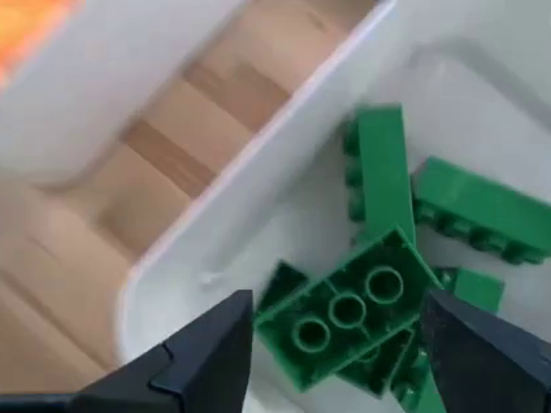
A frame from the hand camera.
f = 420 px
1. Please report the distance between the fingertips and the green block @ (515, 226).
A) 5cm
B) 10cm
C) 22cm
B) 10cm
